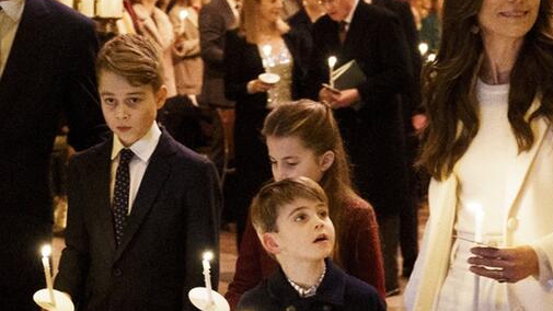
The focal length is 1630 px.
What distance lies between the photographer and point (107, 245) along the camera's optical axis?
181 inches

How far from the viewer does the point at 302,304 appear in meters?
4.09

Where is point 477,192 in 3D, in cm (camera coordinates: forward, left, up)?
(388, -48, -9)

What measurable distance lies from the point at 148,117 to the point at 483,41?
105cm

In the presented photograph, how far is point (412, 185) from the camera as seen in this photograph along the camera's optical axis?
933 centimetres

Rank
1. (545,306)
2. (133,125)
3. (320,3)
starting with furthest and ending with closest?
(320,3), (133,125), (545,306)

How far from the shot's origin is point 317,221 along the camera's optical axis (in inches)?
160

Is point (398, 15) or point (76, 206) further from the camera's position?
point (398, 15)

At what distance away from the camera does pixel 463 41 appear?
399 cm

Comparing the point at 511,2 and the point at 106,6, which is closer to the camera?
the point at 511,2

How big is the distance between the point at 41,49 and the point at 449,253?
159cm

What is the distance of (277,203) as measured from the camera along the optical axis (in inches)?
162

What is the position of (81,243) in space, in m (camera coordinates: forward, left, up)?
(4.66, 0.55, -0.25)

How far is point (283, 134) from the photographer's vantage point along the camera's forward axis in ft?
15.1

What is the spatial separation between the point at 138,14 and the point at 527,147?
26.3 feet

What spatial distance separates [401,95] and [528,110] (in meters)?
5.46

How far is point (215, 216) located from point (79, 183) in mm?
406

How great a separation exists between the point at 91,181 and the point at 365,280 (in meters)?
0.83

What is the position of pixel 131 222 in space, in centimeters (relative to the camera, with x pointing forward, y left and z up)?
(455, 40, -19)

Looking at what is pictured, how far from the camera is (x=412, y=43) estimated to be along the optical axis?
9.65 meters

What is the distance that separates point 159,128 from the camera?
469 centimetres

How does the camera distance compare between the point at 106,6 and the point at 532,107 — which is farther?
the point at 106,6

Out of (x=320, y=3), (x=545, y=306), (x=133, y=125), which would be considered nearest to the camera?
(x=545, y=306)
